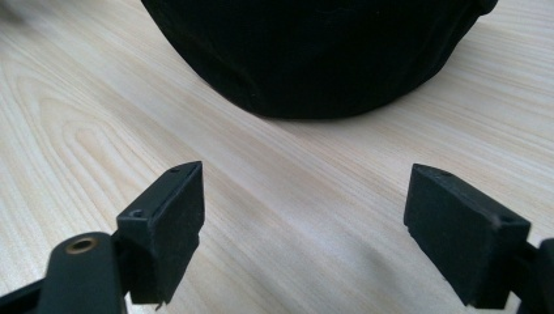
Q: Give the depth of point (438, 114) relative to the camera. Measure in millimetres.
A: 154 millimetres
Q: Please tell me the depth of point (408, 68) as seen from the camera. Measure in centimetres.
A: 14.2 centimetres
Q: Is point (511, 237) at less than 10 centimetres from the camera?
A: yep
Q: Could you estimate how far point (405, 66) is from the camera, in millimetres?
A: 137 millimetres
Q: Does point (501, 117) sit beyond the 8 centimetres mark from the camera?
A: yep
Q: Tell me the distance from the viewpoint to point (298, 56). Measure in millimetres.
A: 126 millimetres
